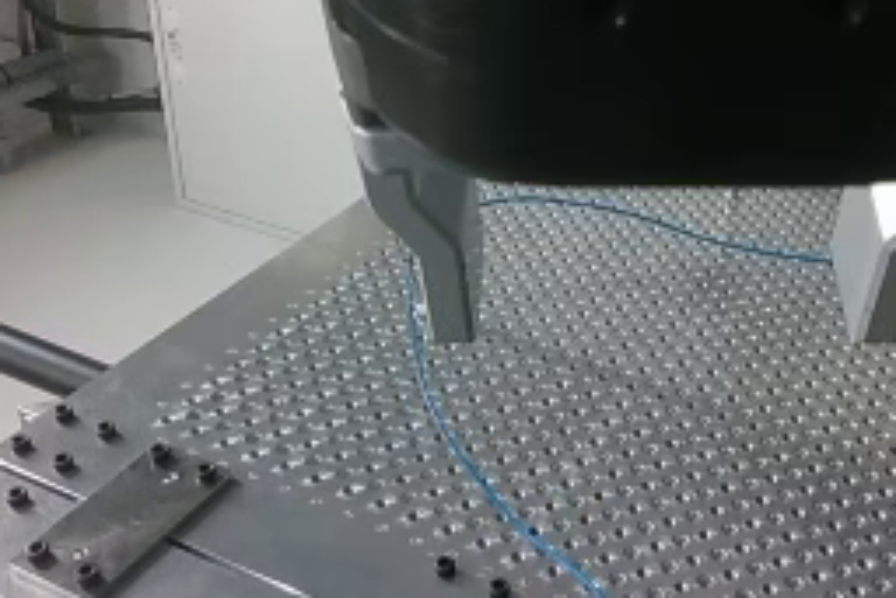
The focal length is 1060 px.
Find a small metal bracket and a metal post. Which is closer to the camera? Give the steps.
Small metal bracket: at (96, 543), depth ≈ 51.4 cm
Metal post: at (26, 358), depth ≈ 68.4 cm
Depths: 51.4 < 68.4
Answer: small metal bracket
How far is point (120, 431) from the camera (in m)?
0.587
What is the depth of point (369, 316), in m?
0.705
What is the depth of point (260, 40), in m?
1.867
